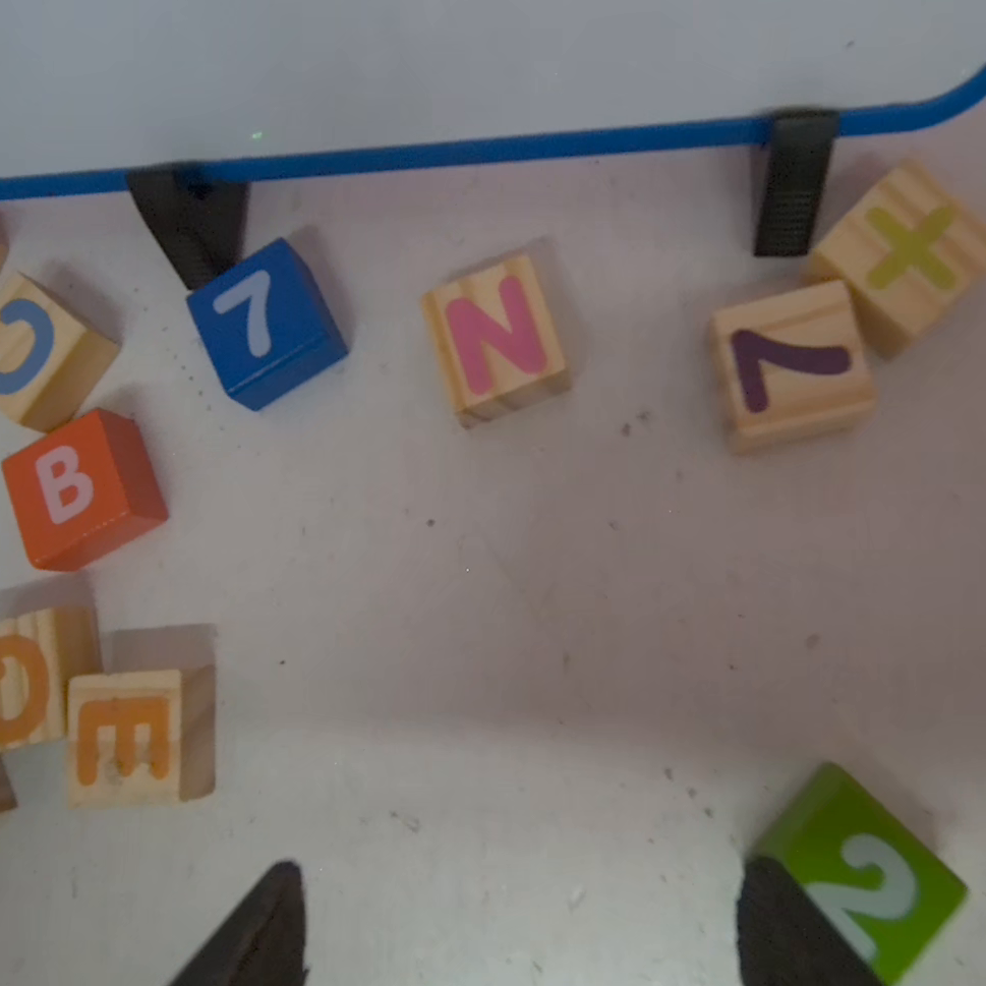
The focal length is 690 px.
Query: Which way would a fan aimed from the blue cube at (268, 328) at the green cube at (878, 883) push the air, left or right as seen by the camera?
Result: right
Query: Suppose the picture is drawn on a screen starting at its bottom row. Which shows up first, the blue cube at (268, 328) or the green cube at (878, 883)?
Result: the green cube
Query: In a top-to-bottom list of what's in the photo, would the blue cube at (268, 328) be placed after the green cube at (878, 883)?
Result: no
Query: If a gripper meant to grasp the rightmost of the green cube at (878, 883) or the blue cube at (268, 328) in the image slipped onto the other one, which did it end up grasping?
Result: the blue cube
